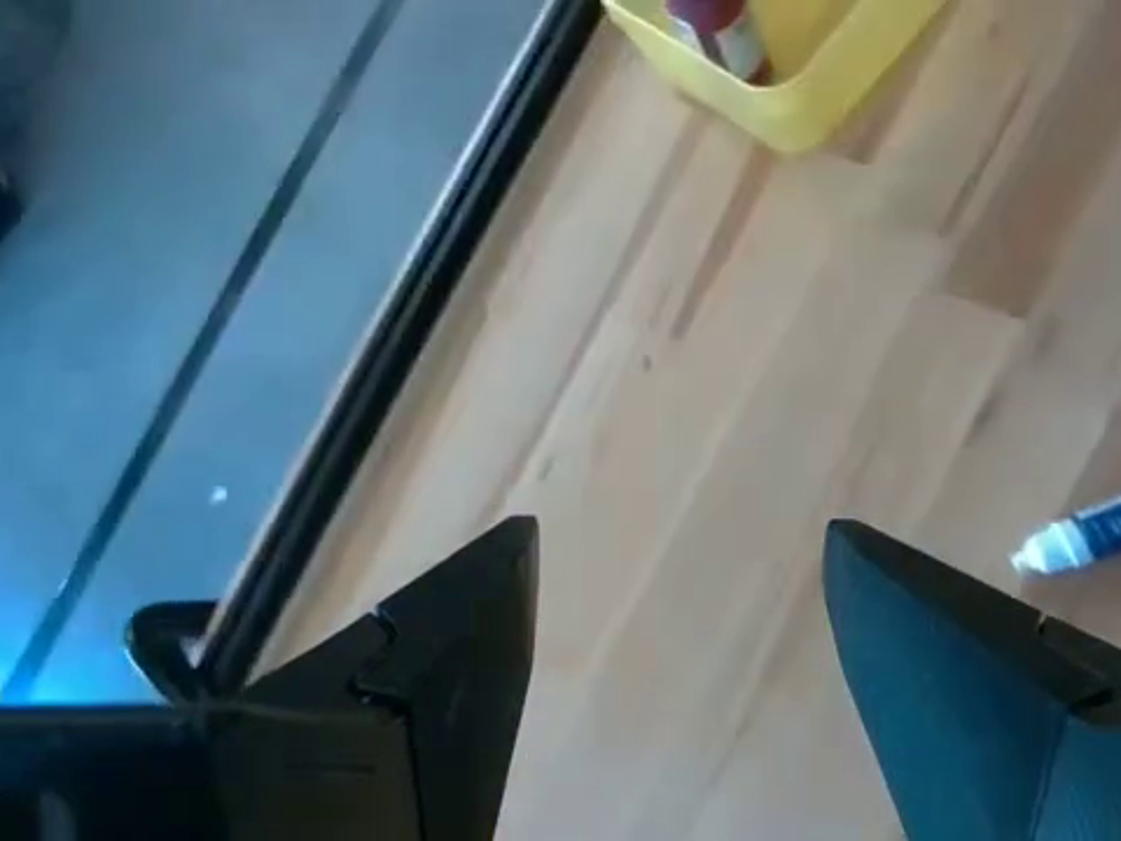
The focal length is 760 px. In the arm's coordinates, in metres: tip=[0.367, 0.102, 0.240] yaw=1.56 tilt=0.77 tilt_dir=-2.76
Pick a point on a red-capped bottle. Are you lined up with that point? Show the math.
Red-capped bottle: pixel (736, 54)
Spot straight below the gripper: (848, 650)
Error right in the image ≈ -0.017 m
Error up in the image ≈ 0.263 m
Image right, in the arm's axes = (cos(yaw), sin(yaw)) = (cos(1.56), sin(1.56)) = (0.011, 1.000)
Image up, in the arm's axes = (-sin(yaw), cos(yaw)) = (-1.000, 0.011)
Move = error right · image right + error up · image up = -0.017 · (0.011, 1.000) + 0.263 · (-1.000, 0.011) = (-0.263, -0.014) m
Goal = tip + move = (0.367, 0.102) + (-0.263, -0.014) = (0.104, 0.088) m
Distance to move = √((-0.263)² + (-0.014)²) = 0.263 m
Lined up (within 0.02 m)? 0.263 ≥ 0.02, so no
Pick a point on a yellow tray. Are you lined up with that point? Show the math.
Yellow tray: pixel (834, 38)
Spot straight below the gripper: (848, 650)
Error right in the image ≈ 0.026 m
Error up in the image ≈ 0.245 m
Image right, in the arm's axes = (cos(yaw), sin(yaw)) = (cos(1.56), sin(1.56)) = (0.011, 1.000)
Image up, in the arm's axes = (-sin(yaw), cos(yaw)) = (-1.000, 0.011)
Move = error right · image right + error up · image up = 0.026 · (0.011, 1.000) + 0.245 · (-1.000, 0.011) = (-0.245, 0.029) m
Goal = tip + move = (0.367, 0.102) + (-0.245, 0.029) = (0.122, 0.131) m
Distance to move = √((-0.245)² + 0.029²) = 0.247 m
Lined up (within 0.02 m)? 0.247 ≥ 0.02, so no
